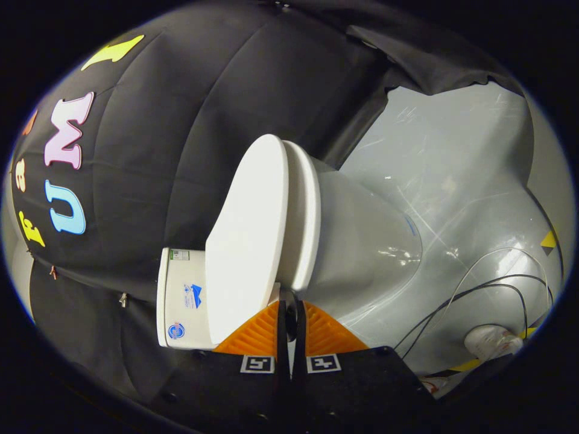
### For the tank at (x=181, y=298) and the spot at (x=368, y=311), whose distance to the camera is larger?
The spot at (x=368, y=311)

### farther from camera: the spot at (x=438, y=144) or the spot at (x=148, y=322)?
The spot at (x=148, y=322)

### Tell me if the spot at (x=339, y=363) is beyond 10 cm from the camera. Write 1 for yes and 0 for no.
0

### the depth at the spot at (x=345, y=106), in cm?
61.1 cm

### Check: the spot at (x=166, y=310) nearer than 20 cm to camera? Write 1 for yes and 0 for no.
0

